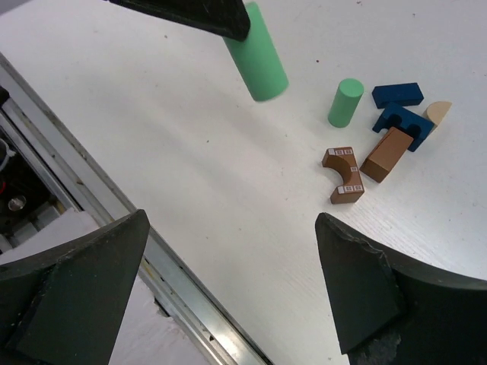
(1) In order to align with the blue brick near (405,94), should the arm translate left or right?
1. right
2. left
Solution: 1
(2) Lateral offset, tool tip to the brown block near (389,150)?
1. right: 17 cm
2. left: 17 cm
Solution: 1
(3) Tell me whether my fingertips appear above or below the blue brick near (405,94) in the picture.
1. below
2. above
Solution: 1
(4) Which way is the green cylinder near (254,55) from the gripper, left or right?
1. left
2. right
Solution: 2
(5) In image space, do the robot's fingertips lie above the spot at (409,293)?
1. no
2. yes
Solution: 2
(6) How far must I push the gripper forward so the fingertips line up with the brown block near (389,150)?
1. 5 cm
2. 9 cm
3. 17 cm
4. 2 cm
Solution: 3
